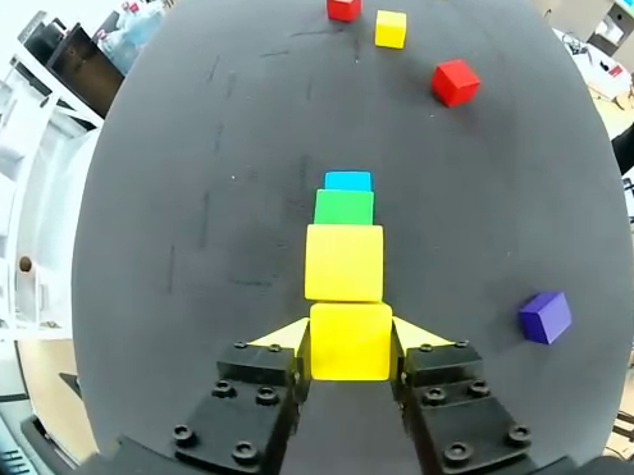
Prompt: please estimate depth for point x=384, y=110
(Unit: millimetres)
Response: 212

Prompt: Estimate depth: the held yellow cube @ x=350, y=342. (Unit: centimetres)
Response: 9.9

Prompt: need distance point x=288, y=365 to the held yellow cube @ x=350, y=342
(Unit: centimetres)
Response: 3.2

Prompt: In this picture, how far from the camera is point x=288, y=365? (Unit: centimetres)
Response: 7.6

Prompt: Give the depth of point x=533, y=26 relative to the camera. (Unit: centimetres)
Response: 21.2

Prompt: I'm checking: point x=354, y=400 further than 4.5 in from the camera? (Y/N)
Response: Y

